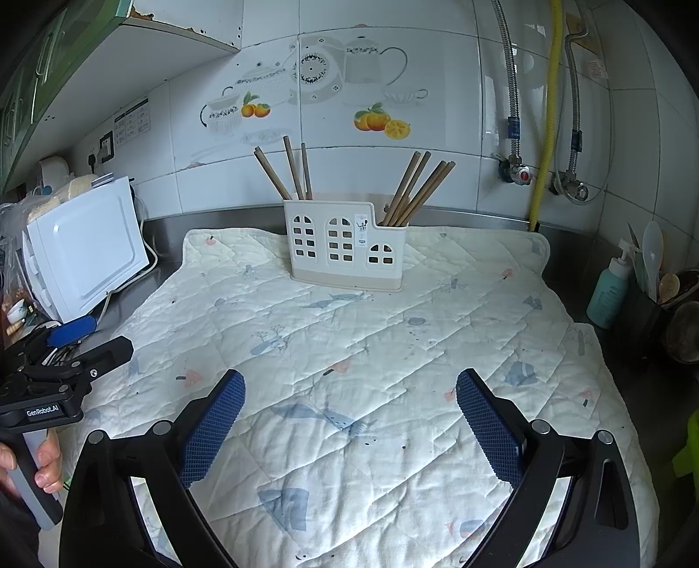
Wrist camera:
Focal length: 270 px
Q: How far away does the spot at <189, 393> sit from the point where this was shot?
A: Roughly 25.2cm from the viewpoint.
Q: Need depth of the spot at <537, 304> from the camera.
A: Estimated at 37.7cm.
Q: Give me the depth of the spot at <449, 379>.
A: That's 26.8cm.
Q: For the spot at <269, 371> and the spot at <453, 430>, how much farther from the camera is the first?
A: Around 7.1cm, I think.
